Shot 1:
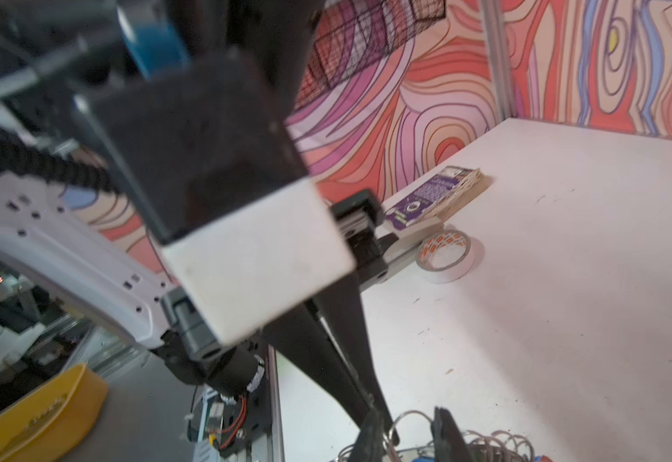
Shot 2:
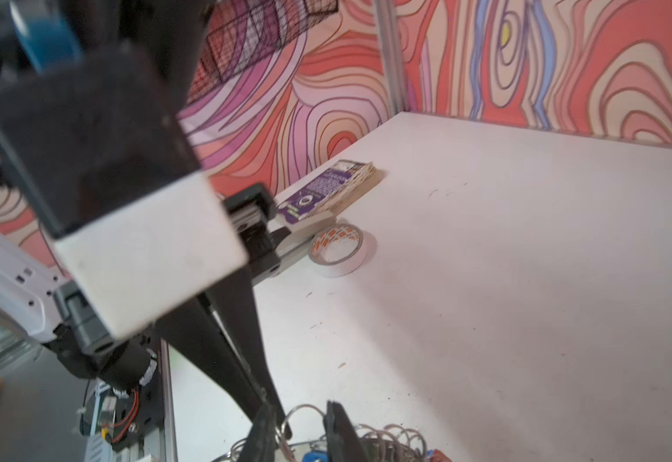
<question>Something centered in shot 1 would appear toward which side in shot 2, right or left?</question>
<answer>Left.</answer>
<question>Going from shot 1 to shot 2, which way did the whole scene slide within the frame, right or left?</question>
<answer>Left.</answer>
